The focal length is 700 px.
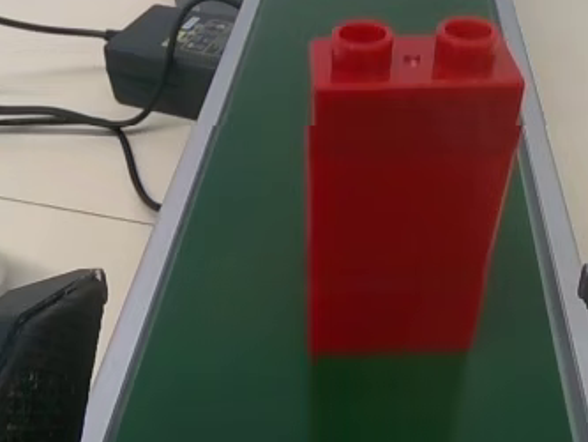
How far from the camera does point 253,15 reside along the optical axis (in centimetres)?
26.1

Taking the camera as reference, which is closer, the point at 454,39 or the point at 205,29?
the point at 454,39

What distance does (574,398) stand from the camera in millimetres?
129

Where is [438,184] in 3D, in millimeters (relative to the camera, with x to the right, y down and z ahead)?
(24, -6, 117)

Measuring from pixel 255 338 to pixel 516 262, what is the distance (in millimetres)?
61

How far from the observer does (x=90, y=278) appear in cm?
9.6

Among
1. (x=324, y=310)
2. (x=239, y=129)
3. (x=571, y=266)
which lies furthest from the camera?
(x=239, y=129)

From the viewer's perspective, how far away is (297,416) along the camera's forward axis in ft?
0.425

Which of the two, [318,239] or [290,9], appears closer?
[318,239]

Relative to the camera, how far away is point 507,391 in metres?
0.132

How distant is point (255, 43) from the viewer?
244mm

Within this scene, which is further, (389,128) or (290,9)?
(290,9)

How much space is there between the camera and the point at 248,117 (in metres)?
0.209

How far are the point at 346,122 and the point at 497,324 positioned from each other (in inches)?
2.32

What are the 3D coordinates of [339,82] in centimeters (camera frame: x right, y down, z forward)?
(0.7, -2.2, 11.1)

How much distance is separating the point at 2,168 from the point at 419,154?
0.255 metres

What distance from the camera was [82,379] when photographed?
0.089m

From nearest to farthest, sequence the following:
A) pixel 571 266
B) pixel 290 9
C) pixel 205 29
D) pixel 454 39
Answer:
pixel 454 39
pixel 571 266
pixel 290 9
pixel 205 29

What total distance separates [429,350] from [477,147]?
46 millimetres

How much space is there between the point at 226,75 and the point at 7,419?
176 millimetres

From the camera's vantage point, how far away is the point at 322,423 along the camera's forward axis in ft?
0.421

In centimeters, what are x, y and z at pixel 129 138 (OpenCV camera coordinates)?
(-7.8, -3.9, 33.2)

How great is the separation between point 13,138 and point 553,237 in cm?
26.5
